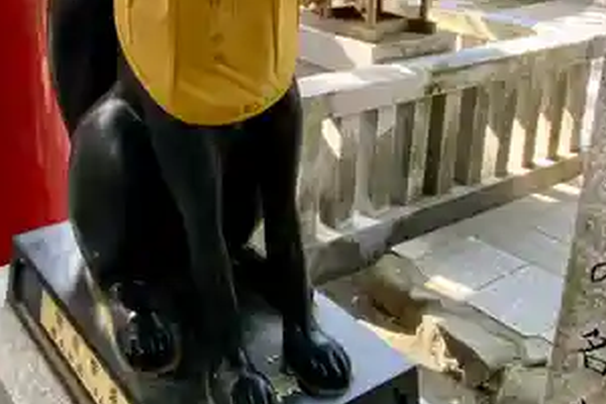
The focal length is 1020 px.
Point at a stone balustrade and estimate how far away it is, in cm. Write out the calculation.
Pixel: (437, 138)
Edges: (304, 203), (602, 49)
Size in pixels = sqrt((602 - 304)**2 + (203 - 49)**2) = 335 px
Physical size ~ 82.0 cm
Distance = focal length * physical size / size in pixels = 1020 * 82.0 / 335 = 249.7 cm
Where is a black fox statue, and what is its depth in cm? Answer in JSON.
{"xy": [194, 55], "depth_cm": 109.5}
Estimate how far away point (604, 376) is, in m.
1.504
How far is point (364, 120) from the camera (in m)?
2.323
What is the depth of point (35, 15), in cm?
145.8
